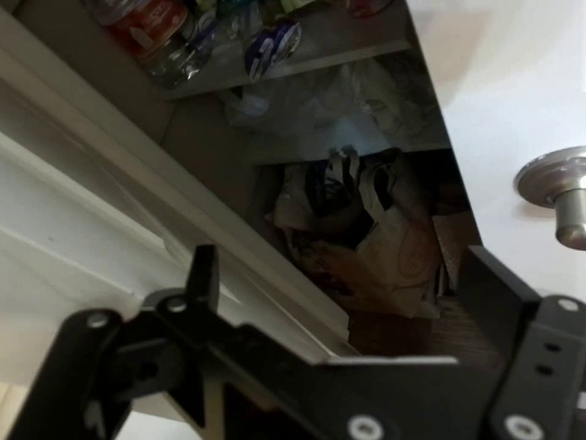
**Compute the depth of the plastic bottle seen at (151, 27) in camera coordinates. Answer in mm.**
approximately 759 millimeters

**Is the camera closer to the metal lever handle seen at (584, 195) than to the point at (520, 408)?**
nope

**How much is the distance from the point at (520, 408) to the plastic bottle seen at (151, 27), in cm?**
approximately 82.3 centimeters

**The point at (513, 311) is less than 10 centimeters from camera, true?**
nope

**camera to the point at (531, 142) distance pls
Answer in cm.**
approximately 28.3 centimeters

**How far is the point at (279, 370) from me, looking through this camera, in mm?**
approximately 85 millimeters

